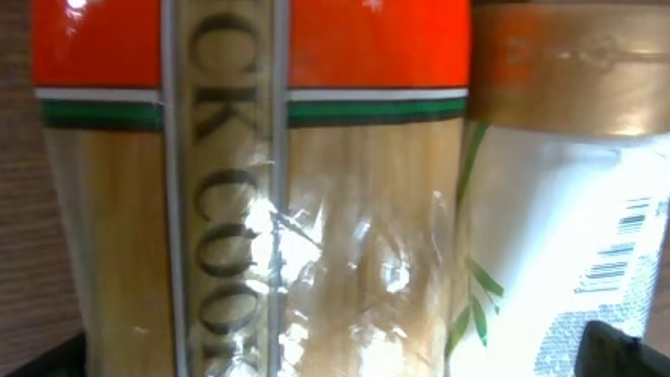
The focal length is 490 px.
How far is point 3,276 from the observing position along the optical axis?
101 mm

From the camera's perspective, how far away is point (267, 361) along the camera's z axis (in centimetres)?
8.7

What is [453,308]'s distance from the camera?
116mm

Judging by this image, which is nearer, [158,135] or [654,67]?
[158,135]

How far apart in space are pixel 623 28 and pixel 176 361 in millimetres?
102

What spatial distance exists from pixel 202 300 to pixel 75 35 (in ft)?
0.14

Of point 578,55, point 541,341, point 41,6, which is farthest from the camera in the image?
point 541,341

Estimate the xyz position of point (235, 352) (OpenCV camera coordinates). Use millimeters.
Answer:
(-17, 28, 84)

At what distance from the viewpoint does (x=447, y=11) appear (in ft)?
0.26

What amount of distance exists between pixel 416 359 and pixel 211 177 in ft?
0.18

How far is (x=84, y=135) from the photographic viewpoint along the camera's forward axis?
0.232 ft

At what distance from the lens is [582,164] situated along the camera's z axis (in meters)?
0.10

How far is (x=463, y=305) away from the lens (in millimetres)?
115

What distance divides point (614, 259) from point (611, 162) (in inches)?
1.01

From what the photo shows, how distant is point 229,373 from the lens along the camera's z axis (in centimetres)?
8.5

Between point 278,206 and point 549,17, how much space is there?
0.210 ft

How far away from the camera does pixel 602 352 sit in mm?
83

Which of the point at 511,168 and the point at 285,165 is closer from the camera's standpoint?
the point at 285,165

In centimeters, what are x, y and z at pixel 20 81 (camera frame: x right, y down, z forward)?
(-6.0, -2.1, 9.4)

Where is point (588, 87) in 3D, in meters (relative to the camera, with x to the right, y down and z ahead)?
(0.050, -0.020, 0.095)

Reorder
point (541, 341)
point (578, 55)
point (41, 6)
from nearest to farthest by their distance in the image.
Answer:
point (41, 6), point (578, 55), point (541, 341)

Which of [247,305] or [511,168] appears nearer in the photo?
[247,305]

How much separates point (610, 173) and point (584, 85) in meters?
0.02
